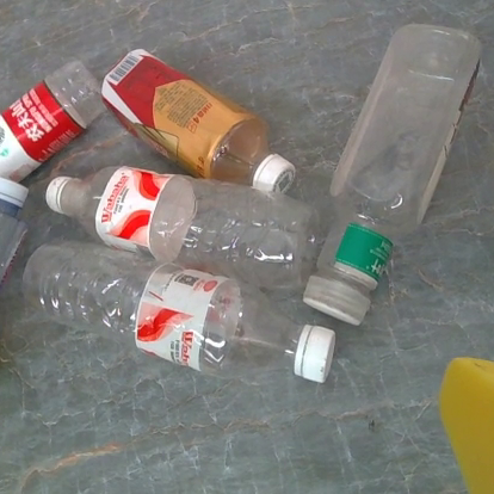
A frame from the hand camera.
In this image, the farther of the blue-and-white cap at (4, 193) and the copper-brown bottle at (185, 113) from the gripper's fingertips is the blue-and-white cap.
From the camera's view, relative to the copper-brown bottle at (185, 113), the red-label bottle at (25, 130) is on the left.
